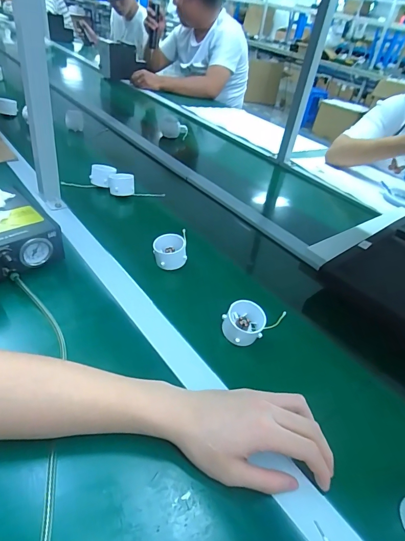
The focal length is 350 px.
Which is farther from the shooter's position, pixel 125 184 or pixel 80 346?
pixel 125 184

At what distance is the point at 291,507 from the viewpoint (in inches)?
12.12

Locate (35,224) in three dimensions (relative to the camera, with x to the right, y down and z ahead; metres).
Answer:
(-0.237, -0.065, 0.497)

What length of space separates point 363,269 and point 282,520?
1.296 ft

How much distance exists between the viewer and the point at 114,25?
2166 mm

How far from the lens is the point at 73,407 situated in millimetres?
312

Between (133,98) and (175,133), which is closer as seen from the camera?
(175,133)

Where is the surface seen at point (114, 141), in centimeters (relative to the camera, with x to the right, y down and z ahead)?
(-26.4, -38.8, 105.1)

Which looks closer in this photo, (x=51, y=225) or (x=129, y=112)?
(x=51, y=225)

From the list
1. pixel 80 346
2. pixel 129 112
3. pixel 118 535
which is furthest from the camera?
pixel 129 112

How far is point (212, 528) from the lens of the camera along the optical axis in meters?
0.290

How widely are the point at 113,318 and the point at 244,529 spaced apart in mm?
271

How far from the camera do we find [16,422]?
30.7 centimetres

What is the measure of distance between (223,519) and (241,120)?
4.739 feet

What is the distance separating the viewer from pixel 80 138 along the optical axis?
1.056 meters

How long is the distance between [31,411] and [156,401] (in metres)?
0.108

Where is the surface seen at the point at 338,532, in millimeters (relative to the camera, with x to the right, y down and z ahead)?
(121, 232, 304)

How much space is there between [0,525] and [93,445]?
85 millimetres

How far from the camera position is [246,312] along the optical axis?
1.588ft

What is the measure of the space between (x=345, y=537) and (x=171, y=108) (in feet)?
4.799

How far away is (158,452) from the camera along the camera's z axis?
0.326 m

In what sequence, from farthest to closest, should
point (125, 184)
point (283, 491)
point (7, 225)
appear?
point (125, 184) > point (7, 225) > point (283, 491)

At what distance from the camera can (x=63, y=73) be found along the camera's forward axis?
6.072 feet
